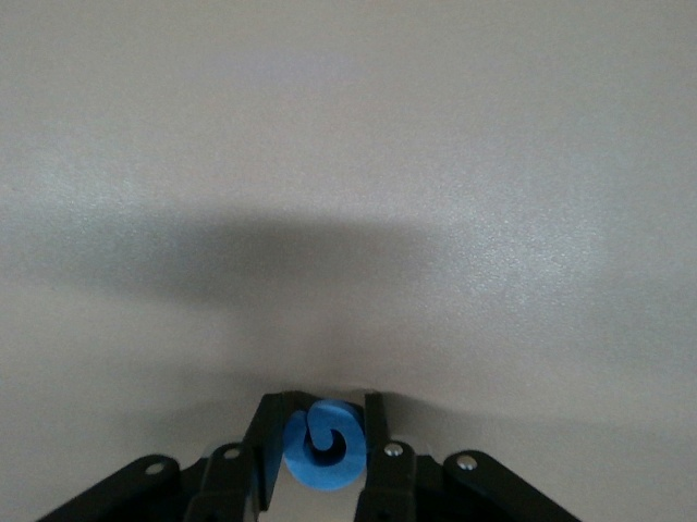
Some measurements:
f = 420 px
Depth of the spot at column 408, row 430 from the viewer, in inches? Approx. 6.2 in
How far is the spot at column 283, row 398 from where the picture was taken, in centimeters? Approx. 15.7 cm
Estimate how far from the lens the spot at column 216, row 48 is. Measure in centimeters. Approx. 15.8 cm
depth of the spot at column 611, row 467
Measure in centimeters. Approx. 15.3 cm
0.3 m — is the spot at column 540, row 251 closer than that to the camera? Yes
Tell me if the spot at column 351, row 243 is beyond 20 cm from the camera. No
